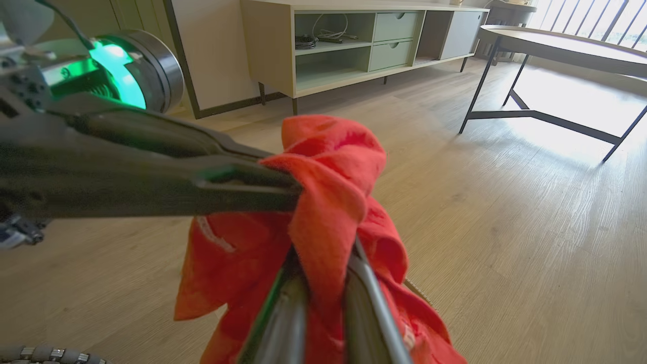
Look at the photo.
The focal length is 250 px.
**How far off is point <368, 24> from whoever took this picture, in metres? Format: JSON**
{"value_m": 1.332}

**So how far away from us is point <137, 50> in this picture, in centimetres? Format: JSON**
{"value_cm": 12.8}

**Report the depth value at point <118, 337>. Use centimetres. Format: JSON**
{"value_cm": 50.9}

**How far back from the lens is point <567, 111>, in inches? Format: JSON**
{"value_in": 63.4}

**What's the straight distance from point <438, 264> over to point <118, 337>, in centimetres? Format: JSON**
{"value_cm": 77.4}

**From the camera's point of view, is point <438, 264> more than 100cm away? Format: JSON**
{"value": false}

